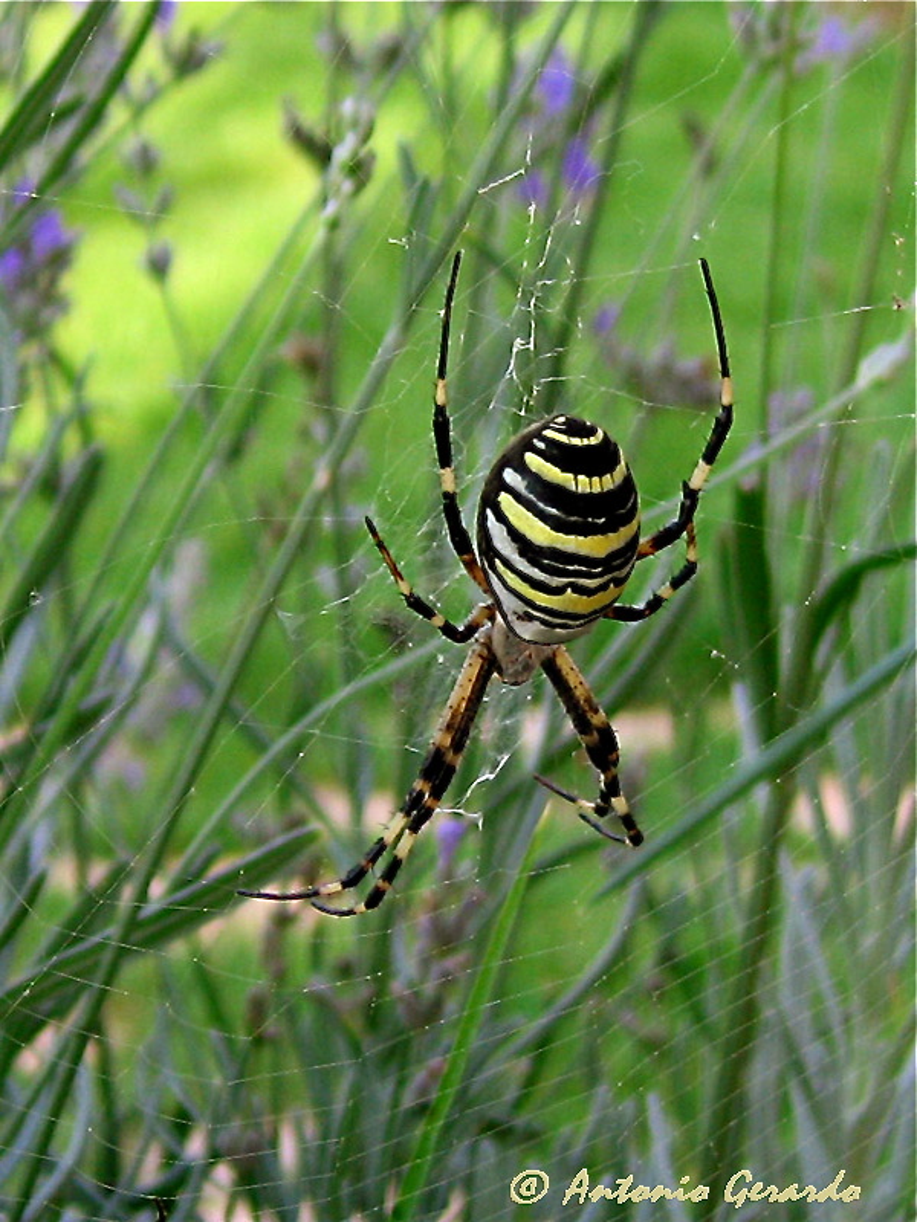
Operator: What is the depth value of the spider seen at x=534, y=596?
Robot: 0.136 m.
Operator: what length is the spider seen at x=534, y=596
Robot: 0.044 m.
